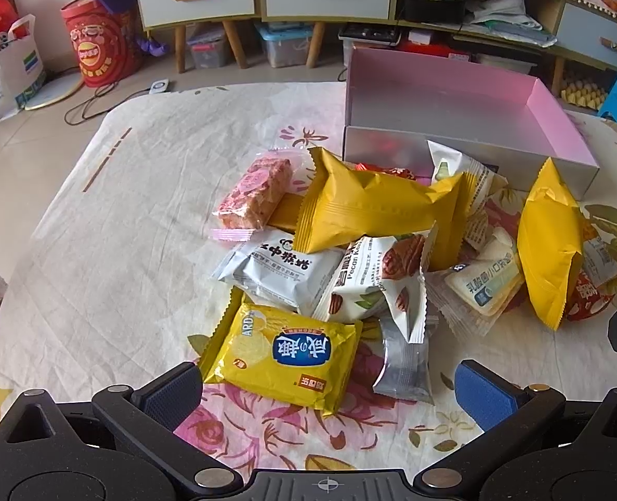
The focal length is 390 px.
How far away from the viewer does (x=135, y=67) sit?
1.240 meters

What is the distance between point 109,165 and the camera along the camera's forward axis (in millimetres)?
376

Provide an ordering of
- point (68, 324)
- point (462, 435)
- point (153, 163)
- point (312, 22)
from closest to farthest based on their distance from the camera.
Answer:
point (462, 435)
point (68, 324)
point (153, 163)
point (312, 22)

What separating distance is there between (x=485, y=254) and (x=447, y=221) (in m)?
0.041

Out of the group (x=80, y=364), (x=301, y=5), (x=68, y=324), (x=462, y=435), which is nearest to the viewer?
(x=462, y=435)

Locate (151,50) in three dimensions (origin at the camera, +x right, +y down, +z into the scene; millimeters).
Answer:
(-546, -691, 1129)

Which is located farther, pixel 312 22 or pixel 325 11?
pixel 312 22

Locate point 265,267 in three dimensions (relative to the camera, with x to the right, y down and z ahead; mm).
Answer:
(-29, 11, 266)

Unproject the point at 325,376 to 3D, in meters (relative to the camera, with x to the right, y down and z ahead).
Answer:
(0.009, 0.071, 0.211)

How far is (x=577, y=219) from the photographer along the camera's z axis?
212 millimetres

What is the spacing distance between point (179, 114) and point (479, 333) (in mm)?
393

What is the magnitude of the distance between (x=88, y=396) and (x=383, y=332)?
202 mm

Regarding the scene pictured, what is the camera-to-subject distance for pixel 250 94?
450 mm

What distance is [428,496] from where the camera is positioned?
0.054 metres

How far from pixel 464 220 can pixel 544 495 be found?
0.754ft

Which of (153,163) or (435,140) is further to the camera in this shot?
(153,163)

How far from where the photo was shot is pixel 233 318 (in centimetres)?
23.7

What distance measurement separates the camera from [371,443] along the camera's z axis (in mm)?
201

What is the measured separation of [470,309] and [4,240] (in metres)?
1.066

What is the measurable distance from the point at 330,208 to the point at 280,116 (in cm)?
21.1

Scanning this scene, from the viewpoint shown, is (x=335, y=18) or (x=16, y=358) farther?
(x=335, y=18)

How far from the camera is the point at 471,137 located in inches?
15.03

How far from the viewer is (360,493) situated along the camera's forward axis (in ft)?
0.179
